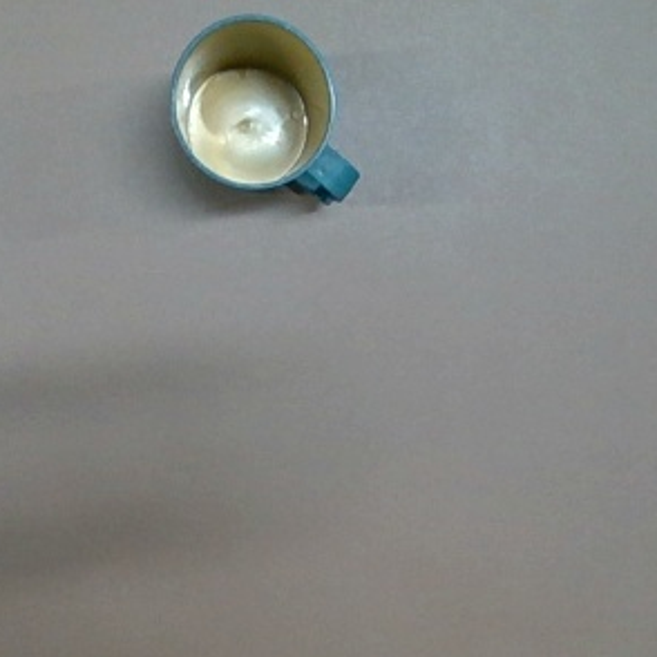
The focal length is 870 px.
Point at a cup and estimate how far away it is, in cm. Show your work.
Location: (253, 92)
Edge pixels: (229, 20), (275, 185)
Span in pixels = √((275 - 229)² + (185 - 20)²) = 171 px
True span ≈ 10.1 cm
Depth = focal length × true span / span in pixels = 870 × 10.1 / 171 = 51.4 cm
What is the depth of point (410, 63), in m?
0.509
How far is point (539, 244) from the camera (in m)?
0.533
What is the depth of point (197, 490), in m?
0.566
